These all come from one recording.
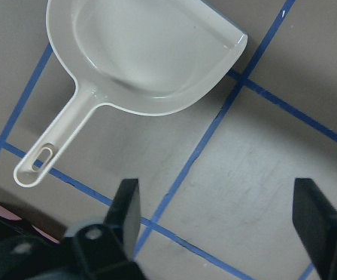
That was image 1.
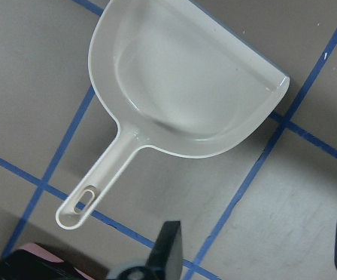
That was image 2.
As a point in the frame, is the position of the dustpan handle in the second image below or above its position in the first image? below
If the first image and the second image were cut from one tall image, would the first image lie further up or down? down
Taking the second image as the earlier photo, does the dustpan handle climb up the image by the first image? yes
